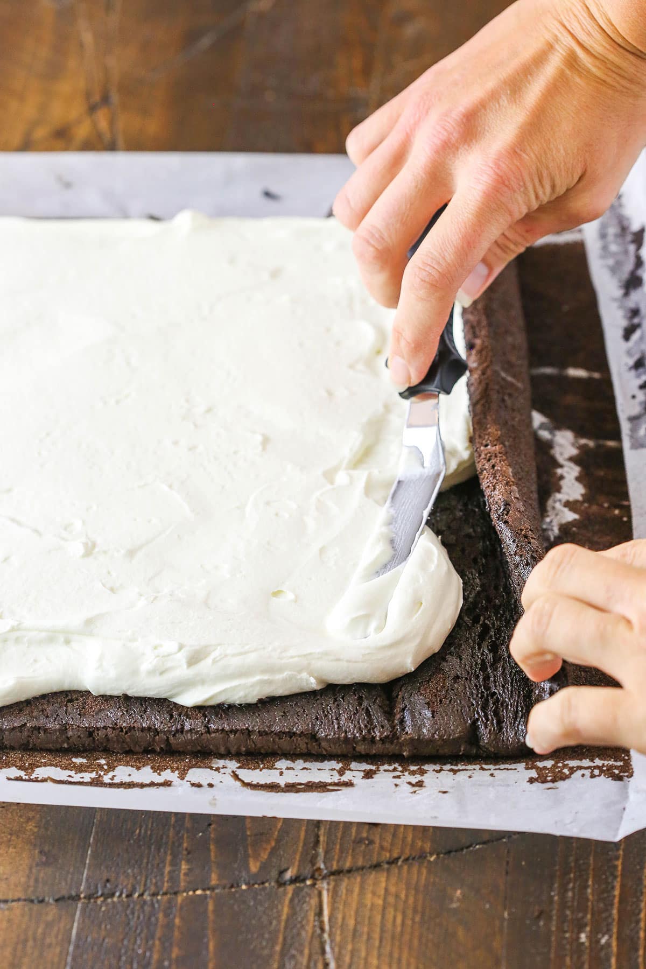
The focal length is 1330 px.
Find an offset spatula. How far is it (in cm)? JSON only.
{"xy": [421, 448], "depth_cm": 57.3}
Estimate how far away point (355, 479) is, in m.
0.569
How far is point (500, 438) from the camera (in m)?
0.582
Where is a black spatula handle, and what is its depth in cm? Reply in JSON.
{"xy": [446, 347], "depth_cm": 57.4}
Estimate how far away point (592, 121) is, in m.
0.532
